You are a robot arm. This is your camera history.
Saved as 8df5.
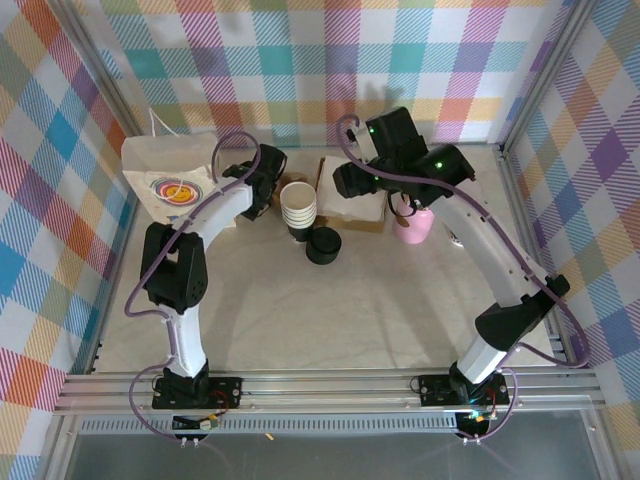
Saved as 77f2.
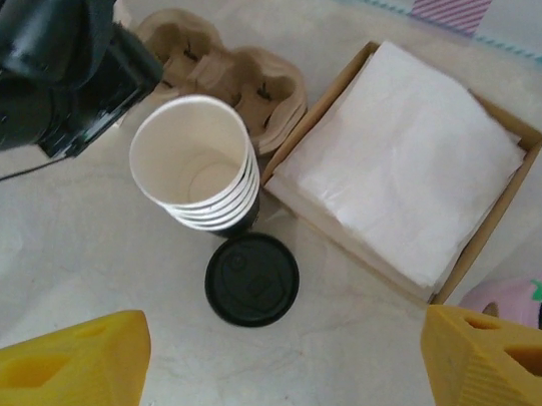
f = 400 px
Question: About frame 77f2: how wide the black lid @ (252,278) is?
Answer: 0.086 m.

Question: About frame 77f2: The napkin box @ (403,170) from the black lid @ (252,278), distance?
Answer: 0.184 m.

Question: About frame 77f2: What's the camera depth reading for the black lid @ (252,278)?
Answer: 0.359 m.

